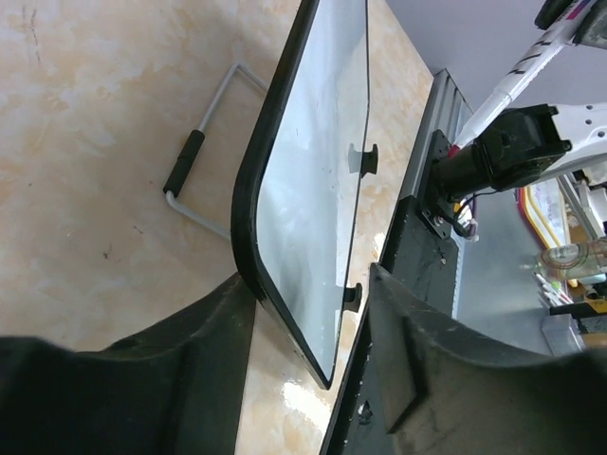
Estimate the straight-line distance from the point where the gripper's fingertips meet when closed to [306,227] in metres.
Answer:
0.019

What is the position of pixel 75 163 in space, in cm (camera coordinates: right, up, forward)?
(-13.0, 3.6, 20.4)

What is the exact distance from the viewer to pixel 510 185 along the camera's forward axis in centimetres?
44.0

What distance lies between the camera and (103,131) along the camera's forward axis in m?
0.220

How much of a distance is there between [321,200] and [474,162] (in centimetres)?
35.7

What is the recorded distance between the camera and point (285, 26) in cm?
38.5

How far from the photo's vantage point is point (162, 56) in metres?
0.265

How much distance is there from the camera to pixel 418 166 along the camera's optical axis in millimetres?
500

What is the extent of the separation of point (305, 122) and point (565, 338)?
2.327 ft

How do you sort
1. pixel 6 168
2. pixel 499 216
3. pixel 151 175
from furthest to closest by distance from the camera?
pixel 499 216 > pixel 151 175 > pixel 6 168

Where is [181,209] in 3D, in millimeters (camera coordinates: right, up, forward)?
(-82, 12, 240)

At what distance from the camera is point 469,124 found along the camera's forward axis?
0.565 feet

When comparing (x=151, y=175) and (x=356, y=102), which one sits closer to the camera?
(x=151, y=175)

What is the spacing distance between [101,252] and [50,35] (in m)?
0.132

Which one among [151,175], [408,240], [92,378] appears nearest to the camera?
[92,378]

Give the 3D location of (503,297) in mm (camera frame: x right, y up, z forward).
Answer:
(307, -109, 580)

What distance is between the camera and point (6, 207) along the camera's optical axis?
177mm

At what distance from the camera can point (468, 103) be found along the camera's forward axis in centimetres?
75.5

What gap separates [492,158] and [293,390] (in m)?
0.350

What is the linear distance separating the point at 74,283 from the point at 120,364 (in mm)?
168

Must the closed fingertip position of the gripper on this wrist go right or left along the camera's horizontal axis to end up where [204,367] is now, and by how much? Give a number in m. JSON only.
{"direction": "left", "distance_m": 0.023}

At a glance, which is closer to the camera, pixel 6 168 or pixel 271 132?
pixel 271 132

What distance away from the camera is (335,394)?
0.290 m

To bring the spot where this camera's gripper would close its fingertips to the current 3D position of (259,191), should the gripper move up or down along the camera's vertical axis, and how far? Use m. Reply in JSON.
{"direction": "up", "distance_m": 0.029}

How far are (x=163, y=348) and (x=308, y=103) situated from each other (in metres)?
0.103

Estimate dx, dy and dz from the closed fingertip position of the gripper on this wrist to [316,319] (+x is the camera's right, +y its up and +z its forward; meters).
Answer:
(0.003, -0.027, 0.038)

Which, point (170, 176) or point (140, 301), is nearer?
point (140, 301)
